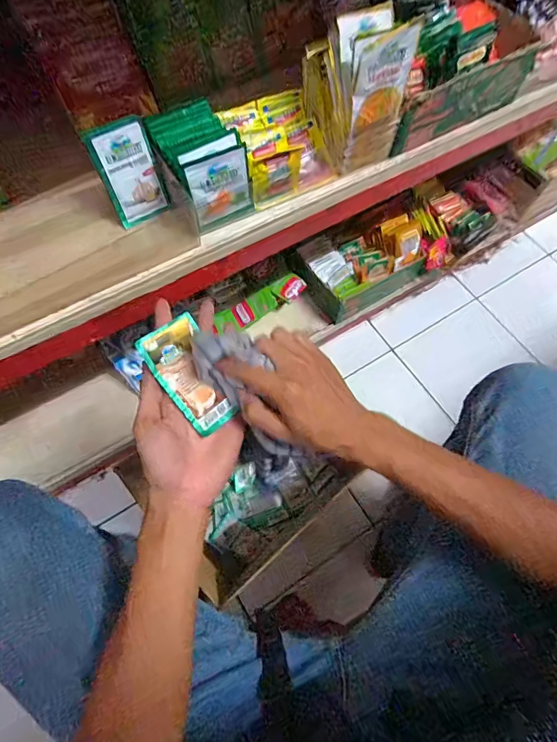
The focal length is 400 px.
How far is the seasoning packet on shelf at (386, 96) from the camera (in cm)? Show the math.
Opposite edges: (393, 29), (359, 168)
Actual span ≈ 17.3 cm
Apparent span = √((393 − 359)² + (168 − 29)²) = 143 px
Distance from the camera = focal length × actual span ÷ apparent span = 400 × 17.3 ÷ 143 = 48.4 cm
